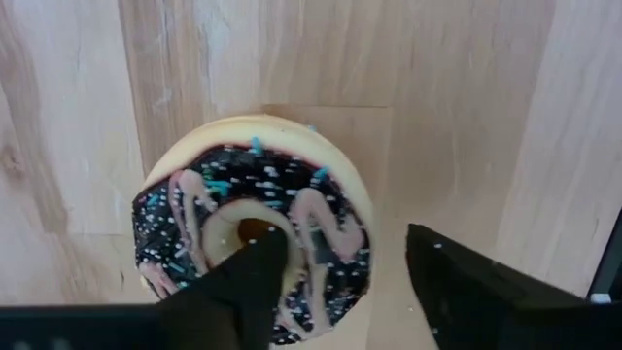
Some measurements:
Question: Is the chocolate donut at [255, 228] located at the right of the gripper, in this picture? Write 1 for yes and 0 for no.
Answer: 0

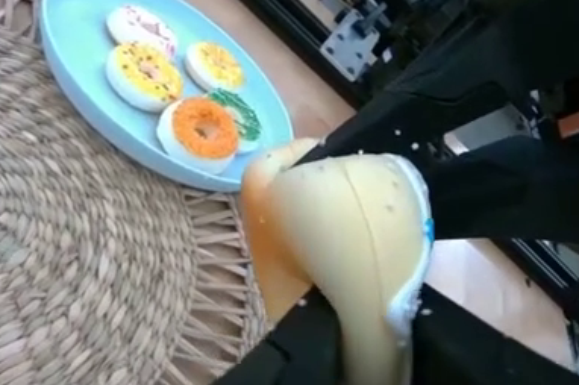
Question: Is the blue plates at [79, 18] located at the right of the gripper, in this picture? Write 1 for yes and 0 for no.
Answer: 0

